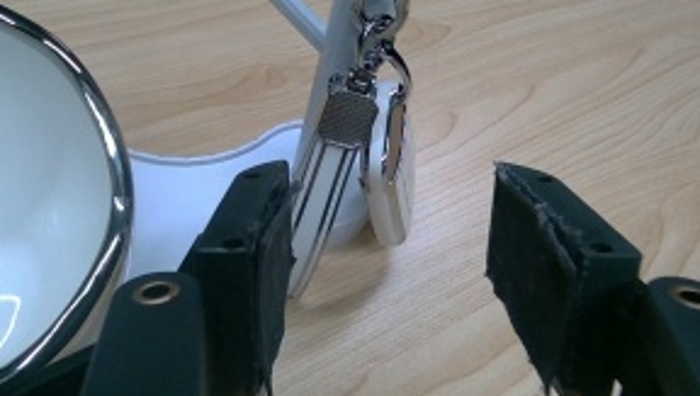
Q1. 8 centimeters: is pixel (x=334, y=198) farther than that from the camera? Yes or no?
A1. yes

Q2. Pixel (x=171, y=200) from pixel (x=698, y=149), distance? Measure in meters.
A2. 0.299 meters

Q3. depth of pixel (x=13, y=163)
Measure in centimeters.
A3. 17.0 centimeters

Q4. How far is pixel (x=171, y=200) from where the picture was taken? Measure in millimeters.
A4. 207 millimeters

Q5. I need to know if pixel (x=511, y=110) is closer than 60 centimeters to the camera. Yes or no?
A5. yes

